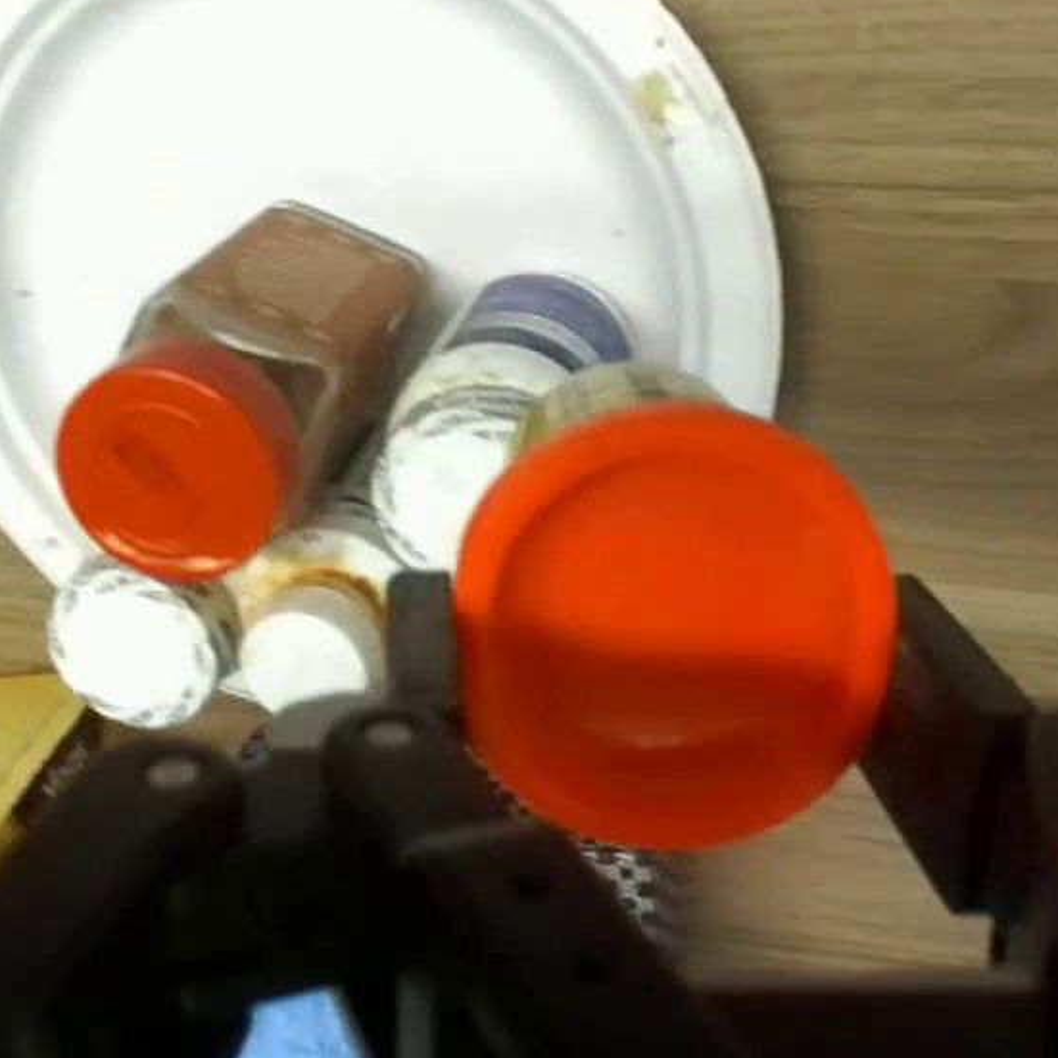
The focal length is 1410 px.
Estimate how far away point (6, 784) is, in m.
0.37
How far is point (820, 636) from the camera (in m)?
0.16
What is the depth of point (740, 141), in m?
0.29
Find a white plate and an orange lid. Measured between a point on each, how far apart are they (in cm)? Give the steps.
White plate: at (288, 14), depth ≈ 32.2 cm
Orange lid: at (673, 571), depth ≈ 15.6 cm
Difference in the image plane ≈ 12.8 cm
Depth difference = 32.2 - 15.6 = 16.6 cm
Straight-line distance = √(difference in the image plane² + depth difference²) = √(12.8² + 16.6²) = 21.0 cm
